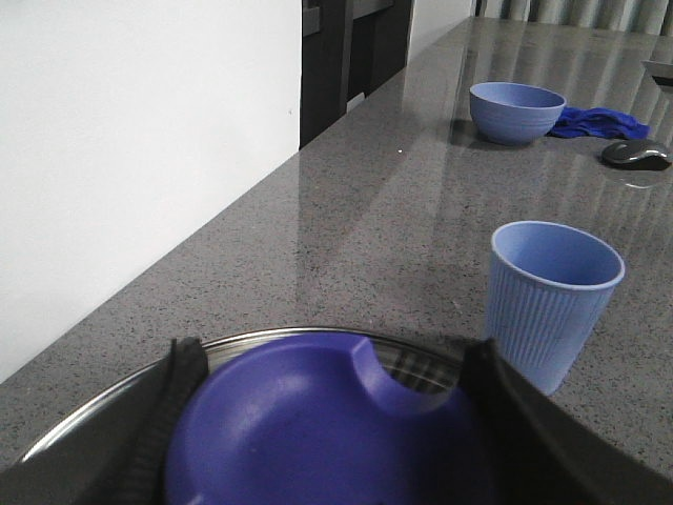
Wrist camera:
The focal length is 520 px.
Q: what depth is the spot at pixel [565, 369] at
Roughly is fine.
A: 14 inches
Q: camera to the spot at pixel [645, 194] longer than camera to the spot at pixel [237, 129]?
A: Yes
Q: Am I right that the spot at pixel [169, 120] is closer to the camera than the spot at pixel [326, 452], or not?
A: No
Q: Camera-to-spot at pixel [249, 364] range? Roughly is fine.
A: 4 inches
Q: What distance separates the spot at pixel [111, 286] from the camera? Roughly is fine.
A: 17 inches
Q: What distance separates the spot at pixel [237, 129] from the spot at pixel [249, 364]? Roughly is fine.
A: 19 inches
